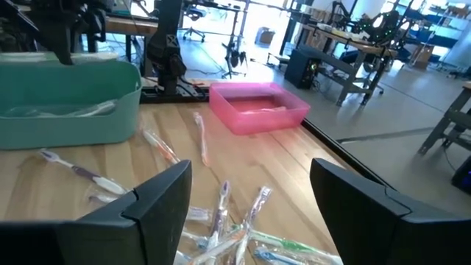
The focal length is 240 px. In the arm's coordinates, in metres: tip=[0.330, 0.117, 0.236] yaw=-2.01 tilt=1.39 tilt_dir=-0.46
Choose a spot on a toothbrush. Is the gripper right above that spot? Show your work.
Toothbrush: at (104, 182)
Going straight down, the gripper lands: below the picture
Offset right in the picture ≈ -0.194 m
Offset up in the picture ≈ 0.204 m
Picture right, in the arm's axes = (cos(yaw), sin(yaw)) = (cos(-2.01), sin(-2.01)) = (-0.425, -0.905)
Picture up, in the arm's axes = (-sin(yaw), cos(yaw)) = (0.905, -0.425)
Move = offset right * picture right + offset up * picture up = -0.194 * (-0.425, -0.905) + 0.204 * (0.905, -0.425) = (0.267, 0.089) m
Goal = tip + move = (0.330, 0.117) + (0.267, 0.089) = (0.597, 0.206) m
Distance to move = sqrt(0.267^2 + 0.089^2) = 0.281 m
Lined up (within 0.02 m)? 0.281 >= 0.02, so no
